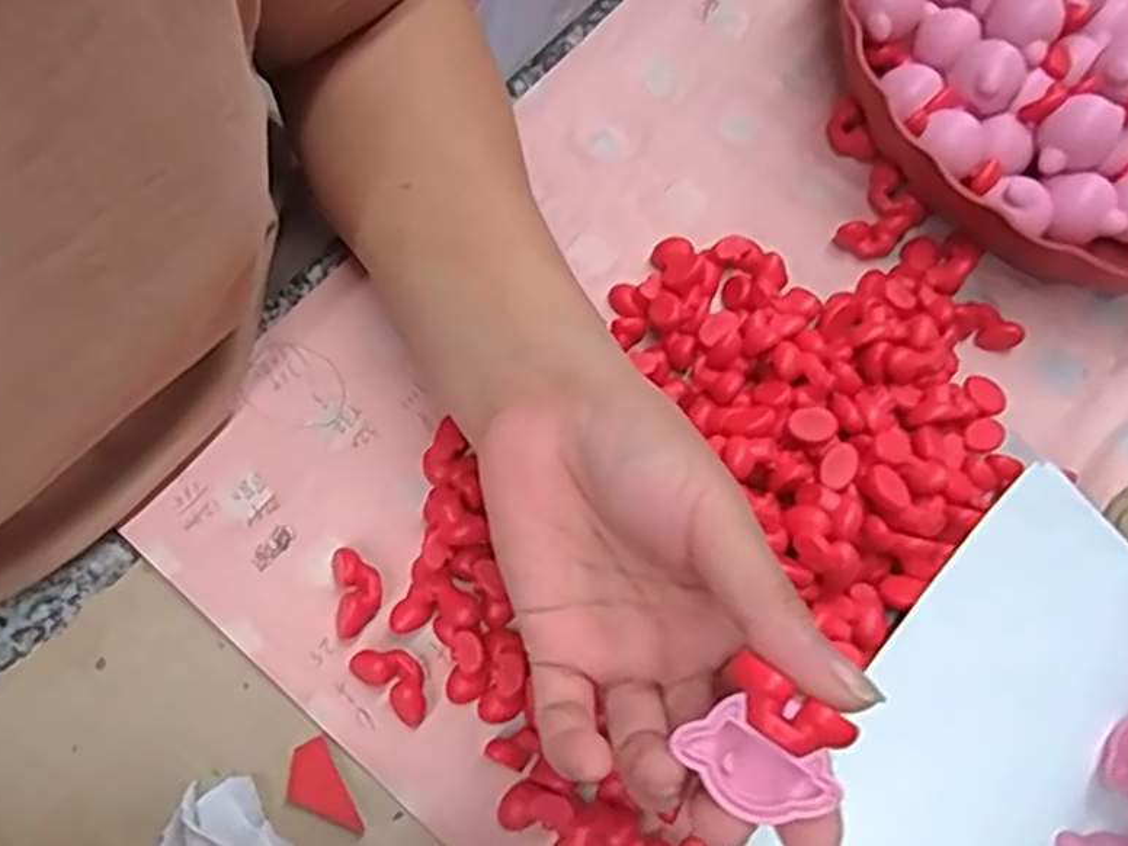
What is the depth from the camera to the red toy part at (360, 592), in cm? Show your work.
Opposite edges: (346, 547), (353, 637)
Actual size parallel to the image plane: about 3.3 cm
Apparent size = sqrt((353 - 346)^2 + (637 - 547)^2) = 90 px
Focal length: about 910 px
Depth = focal length * actual size / apparent size = 910 * 3.3 / 90 = 33.4 cm
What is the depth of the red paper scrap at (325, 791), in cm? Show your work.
Opposite edges: (315, 736), (361, 835)
Actual size parallel to the image plane: about 3.7 cm
Apparent size = sqrt((361 - 315)^2 + (835 - 736)^2) = 109 px
Depth = focal length * actual size / apparent size = 910 * 3.7 / 109 = 30.9 cm
